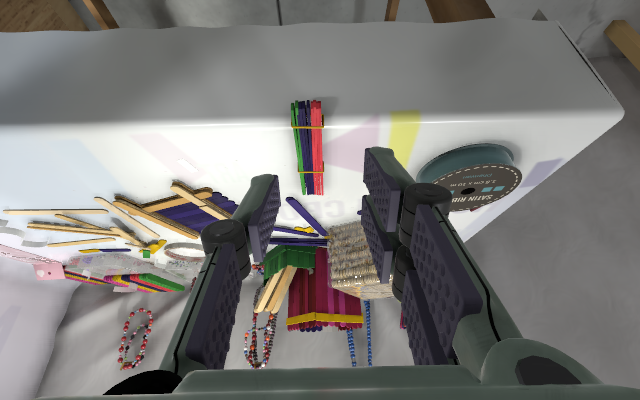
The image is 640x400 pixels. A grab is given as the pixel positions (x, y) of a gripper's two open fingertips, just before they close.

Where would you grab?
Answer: [[285, 153], [335, 152]]

